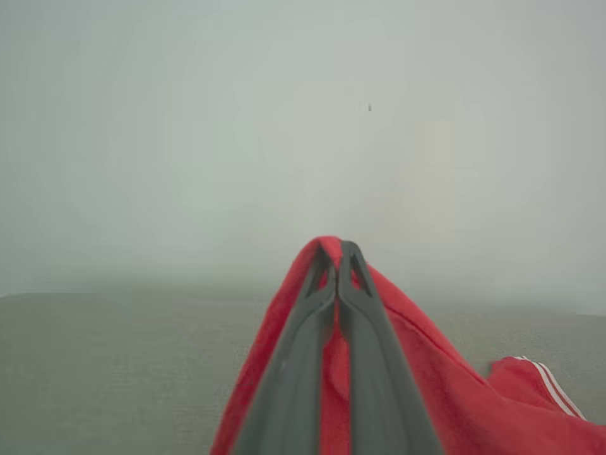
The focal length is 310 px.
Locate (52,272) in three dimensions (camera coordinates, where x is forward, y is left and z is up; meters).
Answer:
(0.555, 0.423, -0.076)

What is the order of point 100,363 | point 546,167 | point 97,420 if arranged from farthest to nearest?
point 546,167, point 100,363, point 97,420

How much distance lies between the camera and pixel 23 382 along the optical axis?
28.1cm

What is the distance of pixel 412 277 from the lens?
55.0cm

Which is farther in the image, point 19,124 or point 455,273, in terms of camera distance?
point 455,273

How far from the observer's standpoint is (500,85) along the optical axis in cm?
37.2

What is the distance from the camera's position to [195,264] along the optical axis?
21.49 inches

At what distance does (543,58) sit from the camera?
1.160 ft

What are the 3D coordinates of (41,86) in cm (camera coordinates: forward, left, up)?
(40.3, 33.1, 17.8)

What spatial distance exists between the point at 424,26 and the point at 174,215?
0.432m

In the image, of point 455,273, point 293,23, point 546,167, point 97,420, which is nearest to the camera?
point 97,420

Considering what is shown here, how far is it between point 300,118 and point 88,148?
0.970 feet

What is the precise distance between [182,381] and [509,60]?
1.690 feet

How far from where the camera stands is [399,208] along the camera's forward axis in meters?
0.473

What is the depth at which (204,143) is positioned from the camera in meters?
0.431

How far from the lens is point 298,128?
1.358 ft

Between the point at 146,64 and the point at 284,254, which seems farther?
the point at 284,254

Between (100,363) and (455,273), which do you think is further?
(455,273)

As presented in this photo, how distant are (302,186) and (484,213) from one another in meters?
0.296

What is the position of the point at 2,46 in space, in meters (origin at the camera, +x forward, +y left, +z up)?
(0.378, 0.364, 0.219)

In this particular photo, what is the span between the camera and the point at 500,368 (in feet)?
1.110

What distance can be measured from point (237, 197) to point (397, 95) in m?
0.268

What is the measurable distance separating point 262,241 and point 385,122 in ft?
0.865
